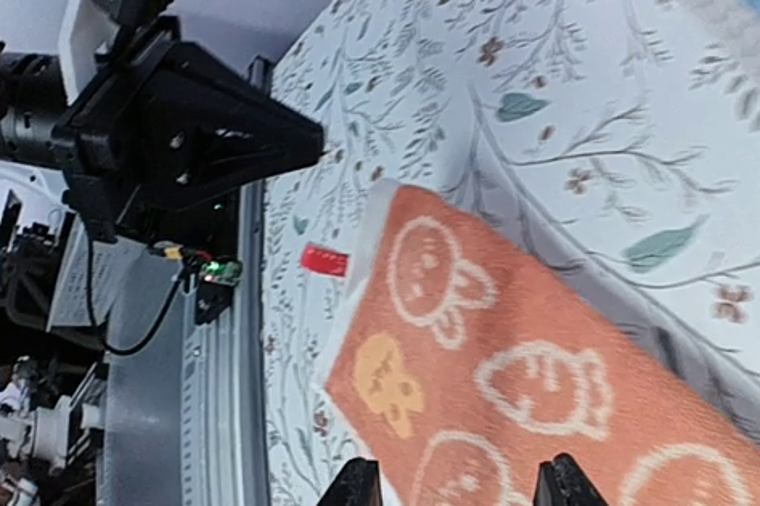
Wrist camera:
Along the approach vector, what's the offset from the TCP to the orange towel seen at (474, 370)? The orange towel seen at (474, 370) is 10.9 cm ahead.
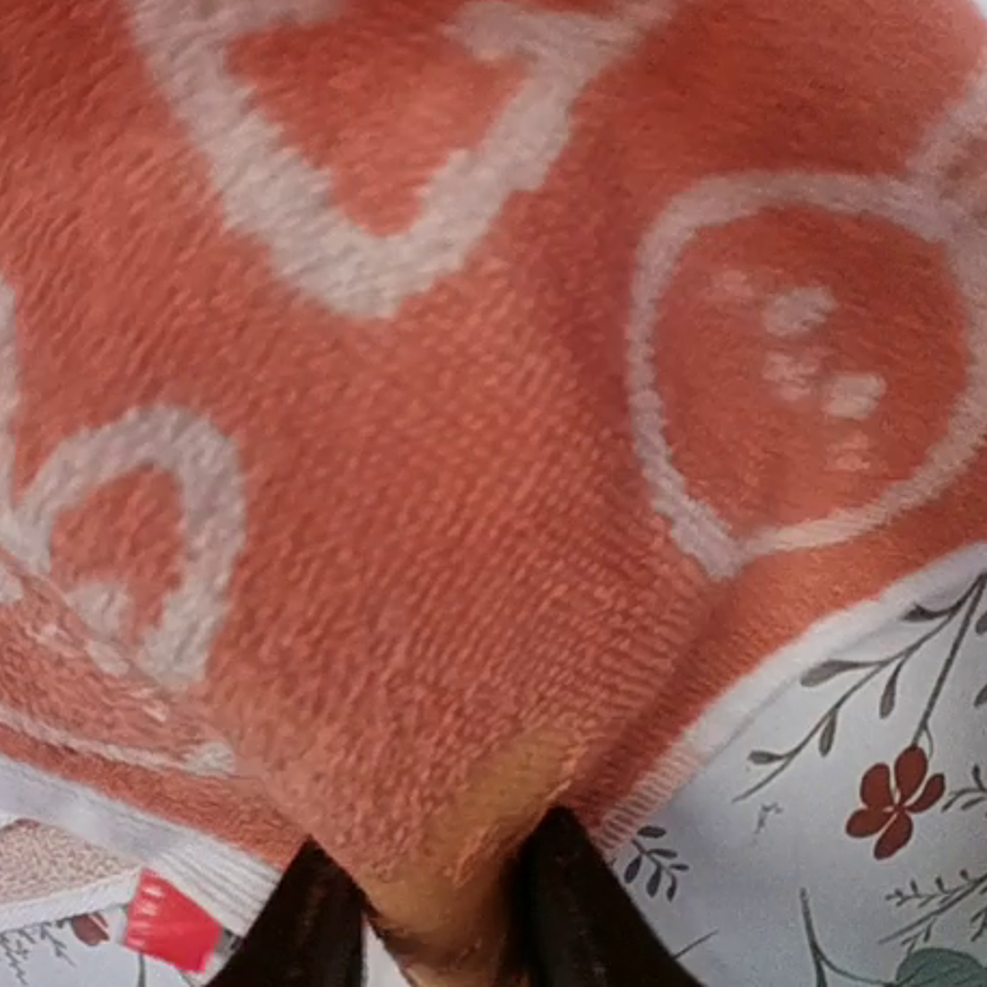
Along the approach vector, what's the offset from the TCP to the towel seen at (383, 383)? The towel seen at (383, 383) is 0.7 cm ahead.
